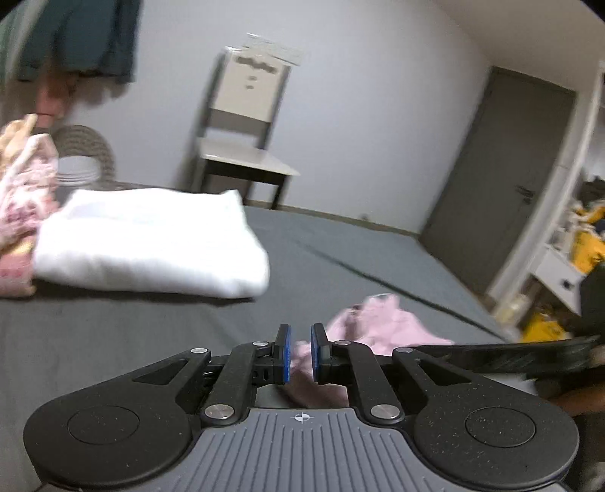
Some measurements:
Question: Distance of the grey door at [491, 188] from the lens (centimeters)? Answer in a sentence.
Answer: I'd estimate 176.6 centimetres.

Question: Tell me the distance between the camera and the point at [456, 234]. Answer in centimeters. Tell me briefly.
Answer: 207.9 centimetres, roughly.

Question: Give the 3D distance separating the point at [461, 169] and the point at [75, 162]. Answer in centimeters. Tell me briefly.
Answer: Just about 269.1 centimetres.

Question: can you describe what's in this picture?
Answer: a black gripper reaches toward a crumpled pink cloth on a grey surface, with a white bundle, a chair and a door further back and another dark arm at the right.

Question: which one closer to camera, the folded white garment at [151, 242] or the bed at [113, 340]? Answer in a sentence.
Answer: I'd say the bed.

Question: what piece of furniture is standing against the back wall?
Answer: a chair

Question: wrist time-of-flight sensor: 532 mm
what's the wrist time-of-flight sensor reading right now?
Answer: 532 mm

